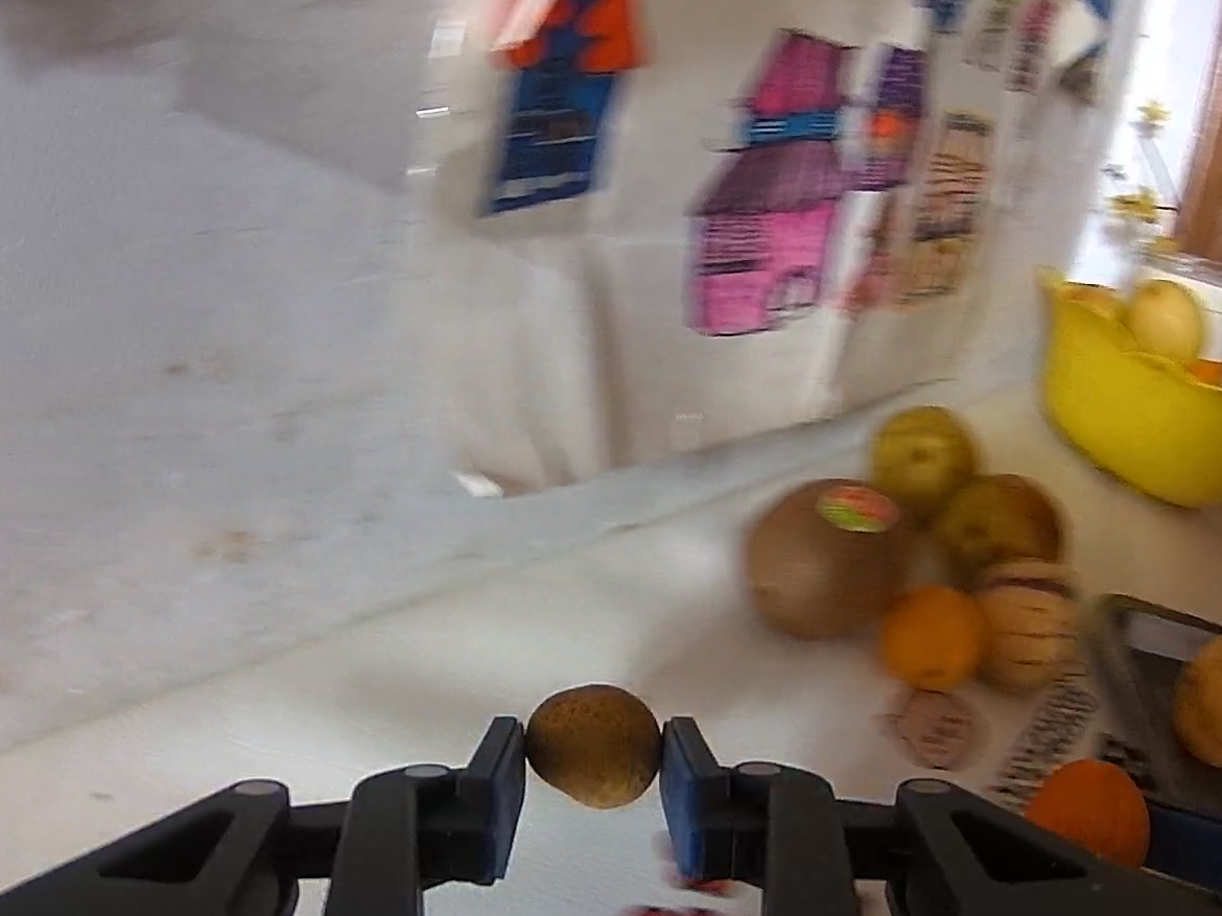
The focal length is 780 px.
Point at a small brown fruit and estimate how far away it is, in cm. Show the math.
Location: (592, 747)
Opposite edges: (563, 793), (627, 691)
Size in pixels = sqrt((627 - 563)^2 + (793 - 691)^2) = 120 px
True size: about 2.4 cm
Depth = focal length * true size / size in pixels = 780 * 2.4 / 120 = 15.6 cm
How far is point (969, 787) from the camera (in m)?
0.211
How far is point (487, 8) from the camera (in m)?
0.145
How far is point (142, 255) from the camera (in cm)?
13.2
